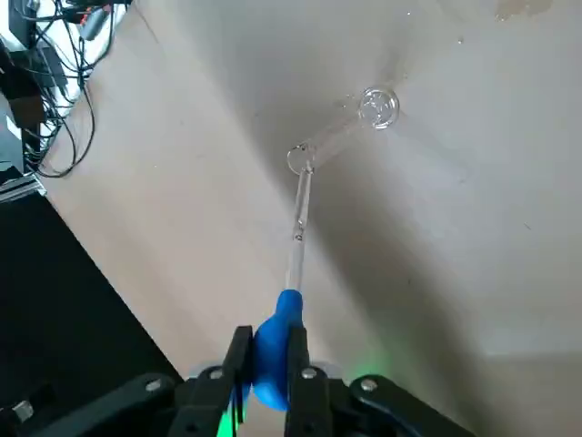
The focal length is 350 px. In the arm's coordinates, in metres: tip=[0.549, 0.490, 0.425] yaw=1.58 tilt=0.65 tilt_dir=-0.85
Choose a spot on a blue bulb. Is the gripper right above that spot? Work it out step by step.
Blue bulb: pixel (275, 350)
Where the gripper would land: (299, 309)
Offset right in the picture ≈ 0.007 m, after correcting for the viewing angle (in raw pixels, the point is left of the landing spot)
Offset up in the picture ≈ 0.009 m, after correcting for the viewing angle (in raw pixels, the point is below the landing spot)
Picture right, in the arm's axes = (cos(yaw), sin(yaw)) = (cos(1.58), sin(1.58)) = (-0.009, 1.000)
Picture up, in the arm's axes = (-sin(yaw), cos(yaw)) = (-1.000, -0.009)
Move = offset right · picture right + offset up · picture up = 0.007 · (-0.009, 1.000) + 0.009 · (-1.000, -0.009) = (-0.009, 0.007) m
Goal = tip + move = (0.549, 0.490) + (-0.009, 0.007) = (0.540, 0.497) m
Distance to move = √((-0.009)² + 0.007²) = 0.011 m
Lined up (within 0.02 m)? 0.011 < 0.02, so yes
